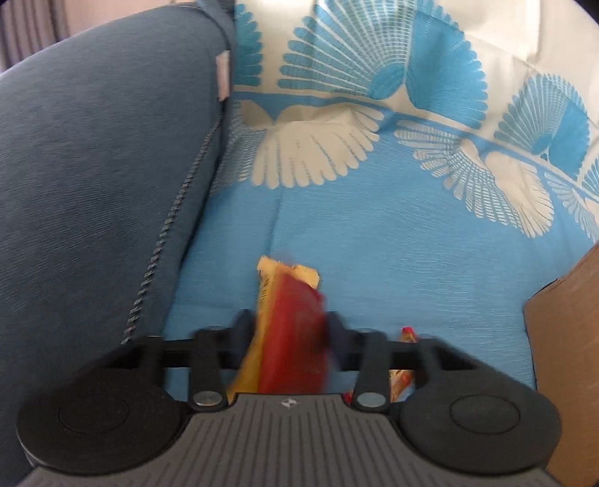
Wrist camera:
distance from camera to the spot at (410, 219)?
0.229 metres

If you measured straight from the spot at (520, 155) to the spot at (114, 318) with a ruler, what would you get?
0.512 metres

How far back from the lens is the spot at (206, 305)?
0.178 metres

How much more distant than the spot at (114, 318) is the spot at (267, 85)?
0.158 metres

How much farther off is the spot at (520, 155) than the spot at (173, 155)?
0.128 metres

